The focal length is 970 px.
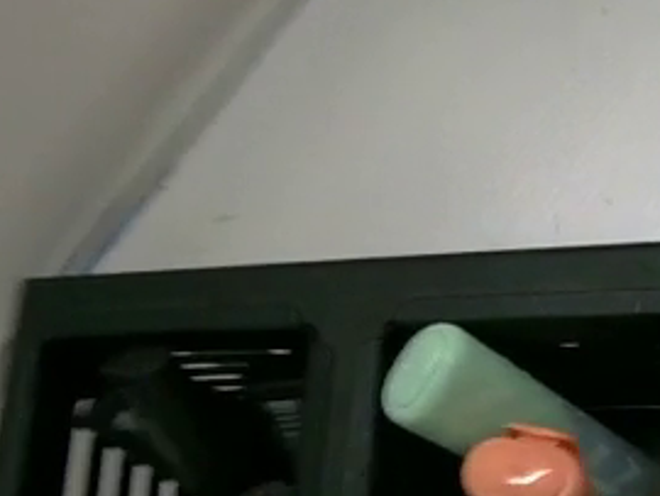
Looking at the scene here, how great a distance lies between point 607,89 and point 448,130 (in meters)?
0.06

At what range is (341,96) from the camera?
0.40 metres

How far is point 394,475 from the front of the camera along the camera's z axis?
0.21 metres

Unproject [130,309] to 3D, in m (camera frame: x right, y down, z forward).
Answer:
(-0.046, 0.015, 0.239)

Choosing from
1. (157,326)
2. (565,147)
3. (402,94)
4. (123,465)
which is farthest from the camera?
(402,94)

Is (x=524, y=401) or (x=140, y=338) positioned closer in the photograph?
(x=524, y=401)

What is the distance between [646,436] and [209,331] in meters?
0.14

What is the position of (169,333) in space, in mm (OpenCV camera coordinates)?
(-36, 20, 234)

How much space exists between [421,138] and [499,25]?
54 mm

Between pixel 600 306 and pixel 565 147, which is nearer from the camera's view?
pixel 600 306

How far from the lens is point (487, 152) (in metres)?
0.36

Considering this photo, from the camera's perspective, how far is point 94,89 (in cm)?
42.3

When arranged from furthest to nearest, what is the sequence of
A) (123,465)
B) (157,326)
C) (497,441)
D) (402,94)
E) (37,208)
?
(37,208), (402,94), (123,465), (157,326), (497,441)

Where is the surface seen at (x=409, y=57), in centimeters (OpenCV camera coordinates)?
(3.3, -7.5, 39.6)

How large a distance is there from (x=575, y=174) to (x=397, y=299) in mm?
159

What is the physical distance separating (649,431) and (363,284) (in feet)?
0.39

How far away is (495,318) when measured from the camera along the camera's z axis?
0.650 ft

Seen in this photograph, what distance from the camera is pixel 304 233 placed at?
38.8cm

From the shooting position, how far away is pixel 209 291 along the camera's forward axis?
0.23 m

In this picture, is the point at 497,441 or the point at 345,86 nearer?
the point at 497,441

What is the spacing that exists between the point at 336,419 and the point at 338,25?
246mm

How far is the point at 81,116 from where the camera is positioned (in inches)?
16.71

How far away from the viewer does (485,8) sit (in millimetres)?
388
